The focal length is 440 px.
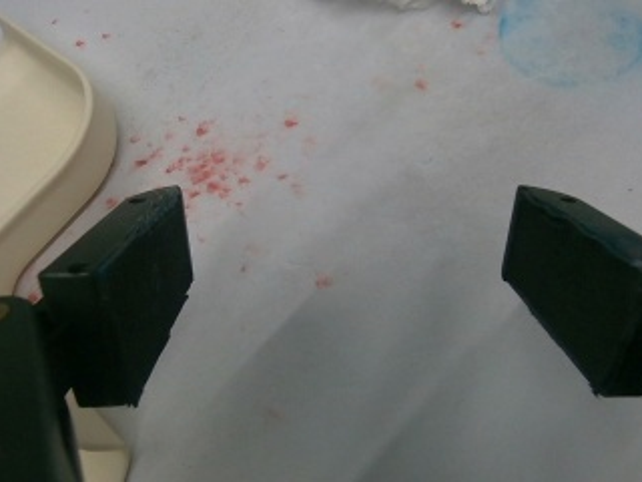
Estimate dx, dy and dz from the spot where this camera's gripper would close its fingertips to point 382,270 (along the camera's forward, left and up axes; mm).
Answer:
(16, -12, -13)

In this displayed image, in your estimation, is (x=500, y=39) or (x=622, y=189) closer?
(x=622, y=189)

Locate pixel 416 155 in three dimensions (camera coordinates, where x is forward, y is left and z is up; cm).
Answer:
(13.6, -3.0, 2.7)

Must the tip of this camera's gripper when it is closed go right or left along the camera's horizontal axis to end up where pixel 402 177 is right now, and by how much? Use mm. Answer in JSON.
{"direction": "right", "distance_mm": 19}

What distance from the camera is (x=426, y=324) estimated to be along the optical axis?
0.116 metres

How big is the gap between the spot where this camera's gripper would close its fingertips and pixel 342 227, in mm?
23

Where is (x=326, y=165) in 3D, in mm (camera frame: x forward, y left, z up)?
(140, -2, 24)

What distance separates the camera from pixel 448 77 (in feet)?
0.477

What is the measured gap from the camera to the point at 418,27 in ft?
0.513

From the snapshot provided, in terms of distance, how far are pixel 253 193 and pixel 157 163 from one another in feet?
0.130

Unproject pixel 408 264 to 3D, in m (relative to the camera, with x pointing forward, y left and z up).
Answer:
(0.123, -0.025, -0.007)

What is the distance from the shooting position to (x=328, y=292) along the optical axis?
0.124 metres

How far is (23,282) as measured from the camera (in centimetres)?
14.4

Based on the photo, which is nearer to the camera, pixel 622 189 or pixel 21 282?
pixel 622 189

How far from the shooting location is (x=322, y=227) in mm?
132

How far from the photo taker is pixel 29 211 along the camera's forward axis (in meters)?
0.133

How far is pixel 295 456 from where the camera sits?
10.9 cm

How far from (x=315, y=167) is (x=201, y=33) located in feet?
0.276

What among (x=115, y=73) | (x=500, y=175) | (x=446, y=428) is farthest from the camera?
(x=115, y=73)

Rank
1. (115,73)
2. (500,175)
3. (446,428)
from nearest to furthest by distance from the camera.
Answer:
(446,428)
(500,175)
(115,73)

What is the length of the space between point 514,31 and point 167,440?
168 millimetres

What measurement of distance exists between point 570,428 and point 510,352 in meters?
0.021

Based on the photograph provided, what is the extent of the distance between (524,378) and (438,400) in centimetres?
2.2

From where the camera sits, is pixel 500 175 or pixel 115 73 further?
pixel 115 73

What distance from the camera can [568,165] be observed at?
126 mm

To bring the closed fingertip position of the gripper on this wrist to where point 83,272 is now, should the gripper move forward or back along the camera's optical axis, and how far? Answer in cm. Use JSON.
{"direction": "back", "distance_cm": 4.9}

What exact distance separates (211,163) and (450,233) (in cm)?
8.2
